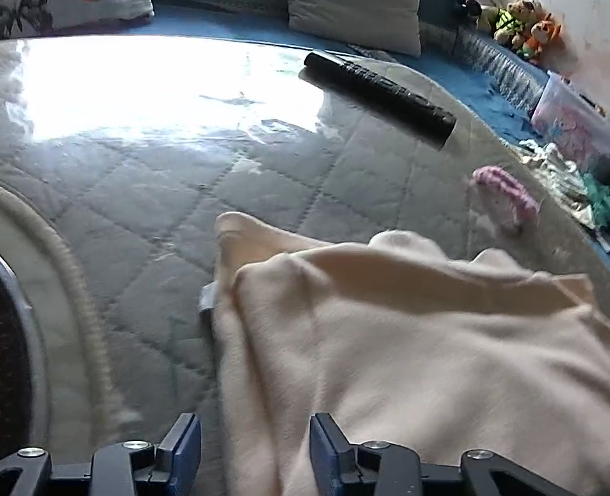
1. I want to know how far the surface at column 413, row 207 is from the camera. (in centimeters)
34.5 cm
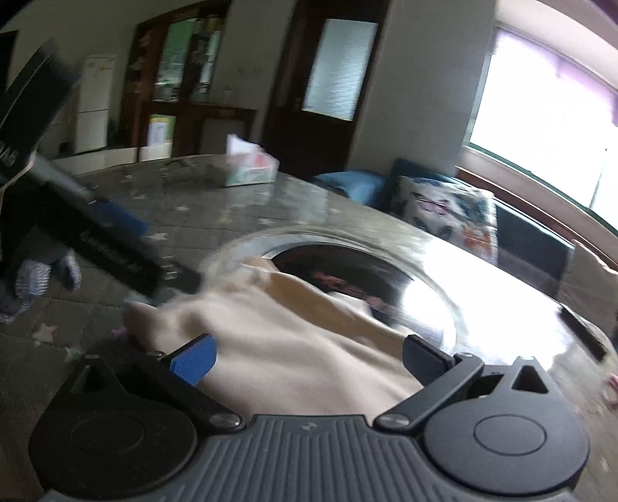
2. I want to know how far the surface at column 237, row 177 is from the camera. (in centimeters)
52.9 cm
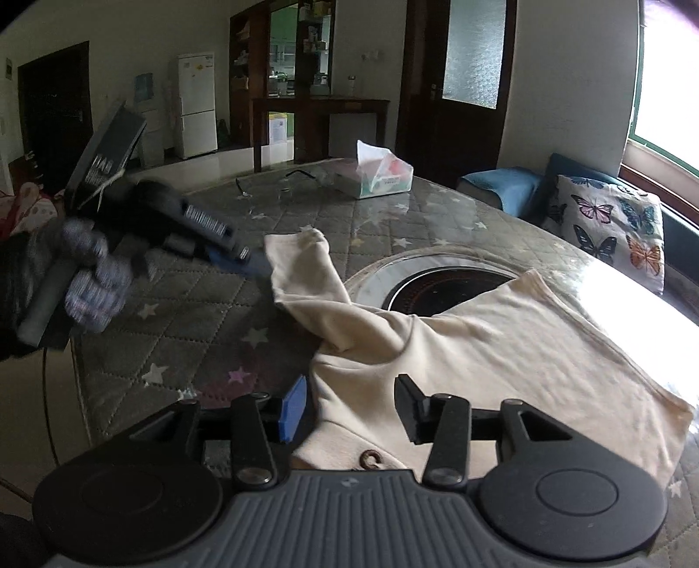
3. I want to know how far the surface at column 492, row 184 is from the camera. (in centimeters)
120.1 cm
